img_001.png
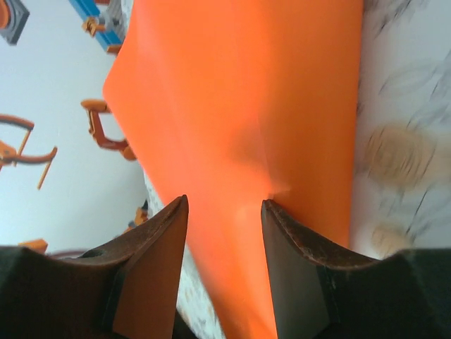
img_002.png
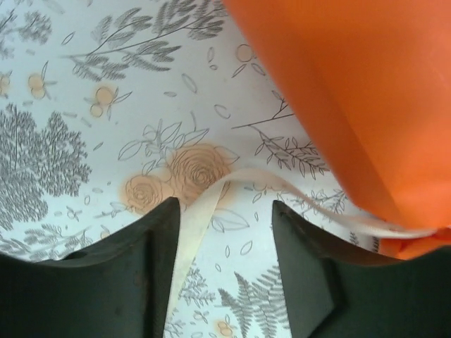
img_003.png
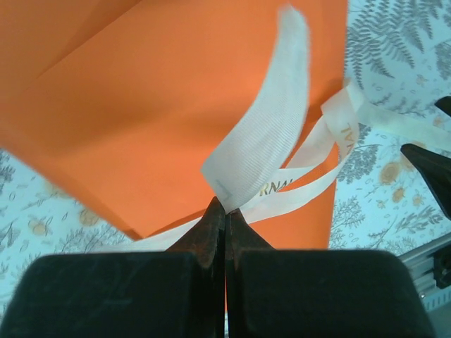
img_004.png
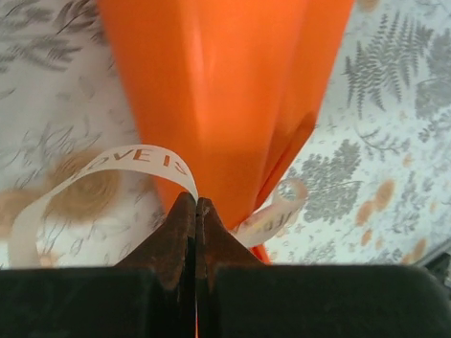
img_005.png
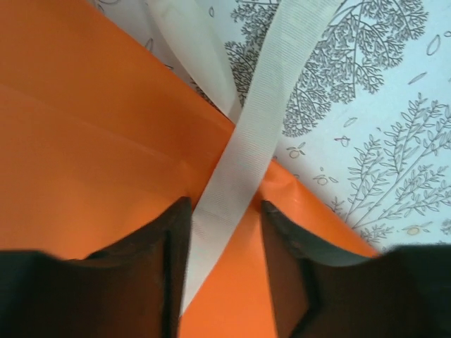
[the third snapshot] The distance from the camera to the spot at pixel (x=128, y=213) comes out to 270 millimetres.
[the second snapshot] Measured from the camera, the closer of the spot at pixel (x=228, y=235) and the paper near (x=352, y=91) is the paper near (x=352, y=91).
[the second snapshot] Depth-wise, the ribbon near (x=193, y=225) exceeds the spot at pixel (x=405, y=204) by 88 millimetres.
